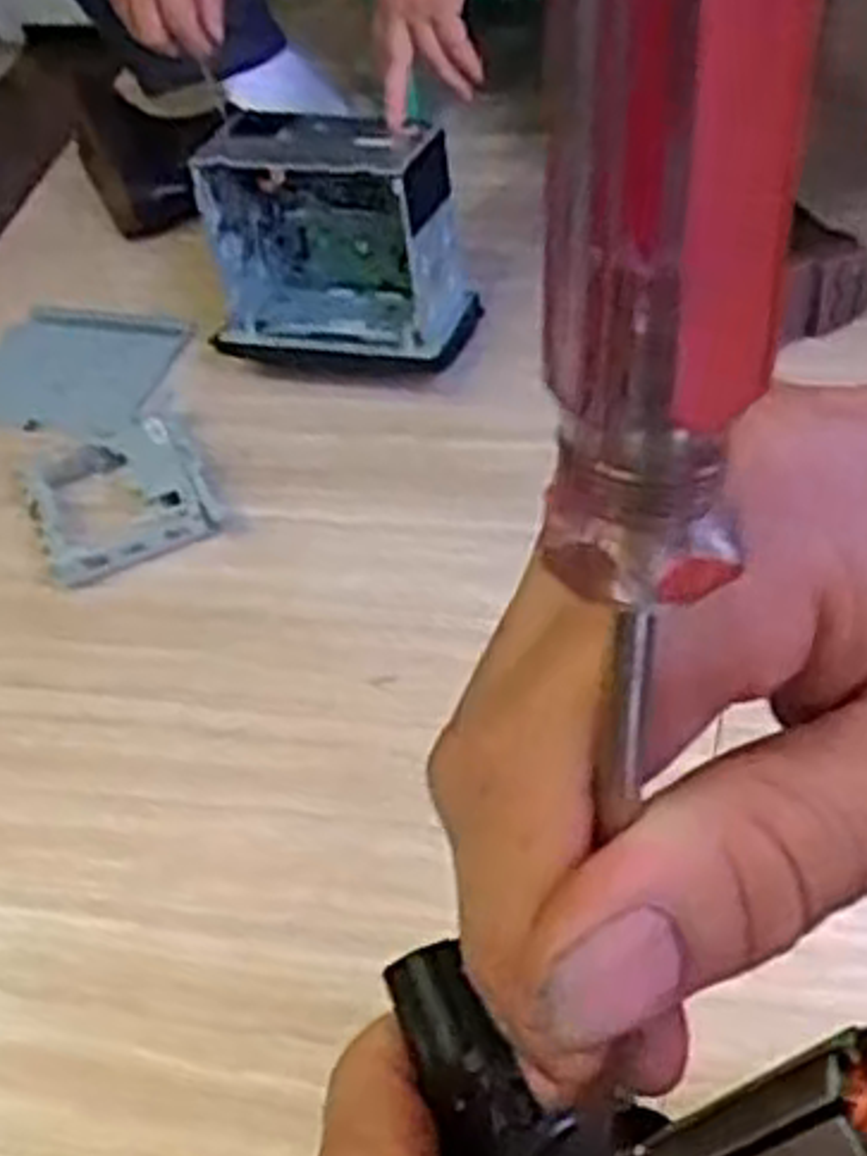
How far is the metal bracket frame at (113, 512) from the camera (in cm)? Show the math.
Endpoints: (35, 530), (208, 467)
True size ≈ 14.5 cm
Size in pixels = √((208 − 35)² + (530 − 467)²) = 184 px
Focal length ≈ 1370 px
Distance from the camera = focal length × true size ÷ size in pixels = 1370 × 14.5 ÷ 184 = 108.0 cm
